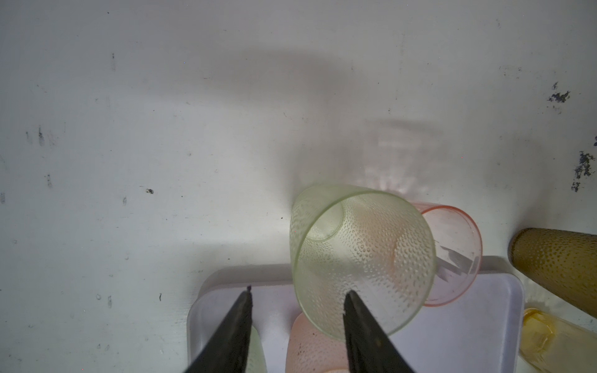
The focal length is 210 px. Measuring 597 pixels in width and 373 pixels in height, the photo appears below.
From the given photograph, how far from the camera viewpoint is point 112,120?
18.7cm

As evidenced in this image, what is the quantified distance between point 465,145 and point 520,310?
0.656 ft

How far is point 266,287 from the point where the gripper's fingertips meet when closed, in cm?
13.2

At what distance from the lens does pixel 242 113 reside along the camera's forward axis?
20.0 cm

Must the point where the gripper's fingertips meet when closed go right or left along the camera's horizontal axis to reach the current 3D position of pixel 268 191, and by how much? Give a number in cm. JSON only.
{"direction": "left", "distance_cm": 2.8}

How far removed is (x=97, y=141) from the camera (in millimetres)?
187

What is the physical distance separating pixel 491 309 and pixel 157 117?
424 millimetres

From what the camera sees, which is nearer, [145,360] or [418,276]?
[418,276]

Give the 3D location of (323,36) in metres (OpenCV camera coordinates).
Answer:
(0.025, -0.131, 0.203)

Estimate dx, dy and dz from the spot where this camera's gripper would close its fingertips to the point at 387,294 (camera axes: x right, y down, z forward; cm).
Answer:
(5.8, 1.6, 4.0)

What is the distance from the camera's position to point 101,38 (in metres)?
0.18

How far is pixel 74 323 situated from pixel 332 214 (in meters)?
0.27

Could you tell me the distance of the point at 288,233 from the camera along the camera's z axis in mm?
217

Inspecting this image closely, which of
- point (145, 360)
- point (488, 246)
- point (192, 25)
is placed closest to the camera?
point (192, 25)

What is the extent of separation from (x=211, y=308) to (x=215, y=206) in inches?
3.84

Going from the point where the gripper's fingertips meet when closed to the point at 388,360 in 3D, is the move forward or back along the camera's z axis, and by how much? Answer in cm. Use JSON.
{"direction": "back", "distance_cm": 3.4}

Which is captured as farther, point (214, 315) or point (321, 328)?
point (214, 315)

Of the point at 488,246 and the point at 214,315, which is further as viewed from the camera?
the point at 488,246

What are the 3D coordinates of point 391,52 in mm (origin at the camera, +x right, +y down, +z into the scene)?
(95, -123, 213)

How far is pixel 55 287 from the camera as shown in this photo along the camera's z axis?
0.20 metres

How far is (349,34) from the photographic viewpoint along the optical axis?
0.21 m

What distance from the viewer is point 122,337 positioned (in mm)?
207

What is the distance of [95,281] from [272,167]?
19.5 cm

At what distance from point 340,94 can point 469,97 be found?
14.5 centimetres

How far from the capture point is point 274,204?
213mm

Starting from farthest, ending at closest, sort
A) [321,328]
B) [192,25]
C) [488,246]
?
[488,246], [192,25], [321,328]

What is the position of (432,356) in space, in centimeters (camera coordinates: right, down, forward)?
(16.3, 19.7, 25.4)
